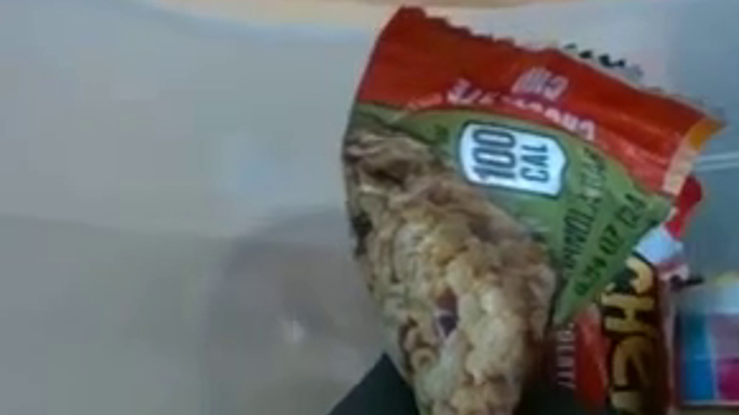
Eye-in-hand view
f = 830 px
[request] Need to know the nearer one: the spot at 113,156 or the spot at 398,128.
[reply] The spot at 398,128
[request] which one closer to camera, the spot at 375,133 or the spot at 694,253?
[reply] The spot at 375,133
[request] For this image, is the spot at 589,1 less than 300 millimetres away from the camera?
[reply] Yes
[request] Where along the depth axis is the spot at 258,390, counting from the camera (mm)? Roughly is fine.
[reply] 147 millimetres
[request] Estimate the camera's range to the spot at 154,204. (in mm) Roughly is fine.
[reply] 155 millimetres
